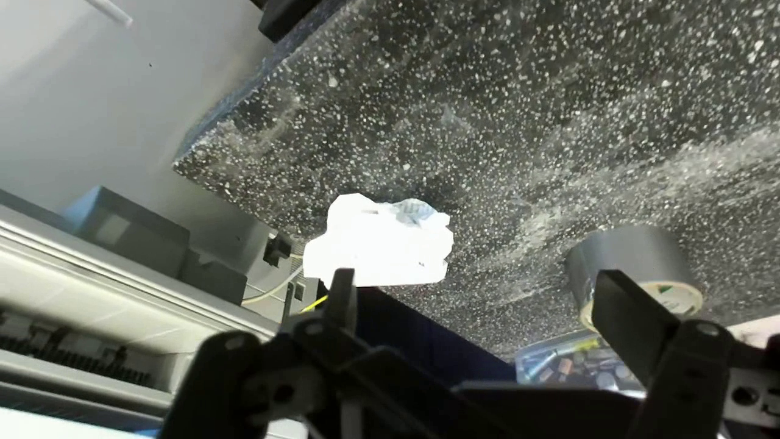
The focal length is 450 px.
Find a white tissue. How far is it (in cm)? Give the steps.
Pixel: (386, 239)
Edge pixels: (311, 240), (453, 238)
Size in pixels = sqrt((453 - 311)^2 + (240 - 238)^2) = 142 px
Physical size ≈ 9.0 cm
Distance from the camera = focal length * physical size / size in pixels = 450 * 9.0 / 142 = 28.5 cm
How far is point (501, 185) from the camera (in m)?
0.295
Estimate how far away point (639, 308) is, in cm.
13.2
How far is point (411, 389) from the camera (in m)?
0.085
